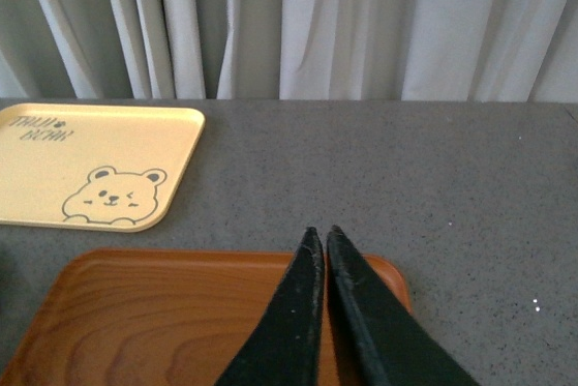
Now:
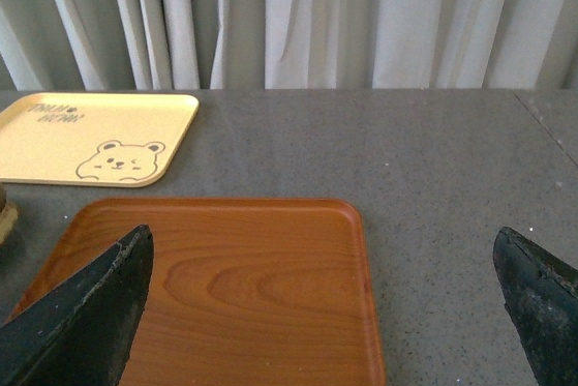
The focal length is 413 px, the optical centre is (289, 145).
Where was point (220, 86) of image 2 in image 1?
[229, 96]
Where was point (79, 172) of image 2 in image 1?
[65, 209]
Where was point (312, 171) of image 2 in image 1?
[341, 211]
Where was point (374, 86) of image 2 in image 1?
[404, 97]
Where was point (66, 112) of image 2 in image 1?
[53, 127]
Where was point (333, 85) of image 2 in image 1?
[358, 96]
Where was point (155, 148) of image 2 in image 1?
[155, 177]
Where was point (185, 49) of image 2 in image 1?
[189, 55]
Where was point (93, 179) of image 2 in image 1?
[82, 220]
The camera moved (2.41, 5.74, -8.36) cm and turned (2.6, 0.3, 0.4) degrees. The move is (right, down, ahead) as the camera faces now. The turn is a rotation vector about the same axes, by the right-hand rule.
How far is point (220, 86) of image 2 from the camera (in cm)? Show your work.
Match in image 1: (229, 96)
Lens distortion: small
With the camera's turn undone = (229, 96) rotated by (-2.6, -0.3, -0.4) degrees = (227, 115)
Shift in y = 115 − 86 = 29 px
Pixels from centre = 115 − 145 = -30 px
Depth = (focal length × move down − pixels from centre × move ahead) / shift = (413 × 5.74 − (-30) × (-8.36)) / 29 = (2370.62 − 250.8) / 29 = 2119.82 / 29 = 73.1 cm
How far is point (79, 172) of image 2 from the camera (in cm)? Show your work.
Match in image 1: (65, 209)
Lens distortion: small
With the camera's turn undone = (65, 209) rotated by (-2.6, -0.3, -0.4) degrees = (61, 230)
Shift in y = 230 − 172 = 58 px
Pixels from centre = 230 − 145 = 85 px
Depth = (focal length × move down − pixels from centre × move ahead) / shift = (413 × 5.74 − 85 × (-8.36)) / 58 = (2370.62 − (-710.6)) / 58 = 3081.22 / 58 = 53.1 cm
